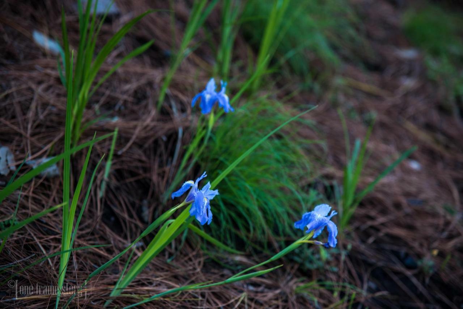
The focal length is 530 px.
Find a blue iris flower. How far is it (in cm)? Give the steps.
Pixel: (198, 199)
Edge pixels: (190, 180), (209, 224)
Apparent span = √((209 - 190)² + (224 - 180)²) = 48 px
Physical span ≈ 5.4 cm
Distance from the camera = focal length · physical span / apparent span = 530 · 5.4 / 48 = 59.6 cm
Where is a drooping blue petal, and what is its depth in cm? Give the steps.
Pixel: (200, 207)
Edge pixels: (198, 191), (202, 224)
Apparent span = √((202 - 198)² + (224 - 191)²) = 33 px
Physical span ≈ 3.8 cm
Distance from the camera = focal length · physical span / apparent span = 530 · 3.8 / 33 = 61.0 cm
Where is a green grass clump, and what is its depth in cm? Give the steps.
Pixel: (258, 176)
Edge pixels: (255, 242), (260, 98)
Apparent span = √((260 - 255)² + (242 - 98)²) = 144 px
Physical span ≈ 23.7 cm
Distance from the camera = focal length · physical span / apparent span = 530 · 23.7 / 144 = 87.2 cm
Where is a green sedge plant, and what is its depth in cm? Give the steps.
Pixel: (180, 222)
Edge pixels: (105, 304), (309, 110)
Apparent span = √((309 - 105)² + (304 - 110)²) = 282 px
Physical span ≈ 34.0 cm
Distance from the camera = focal length · physical span / apparent span = 530 · 34.0 / 282 = 63.9 cm
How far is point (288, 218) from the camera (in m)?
0.863
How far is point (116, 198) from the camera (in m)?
0.826
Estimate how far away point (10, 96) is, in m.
0.862
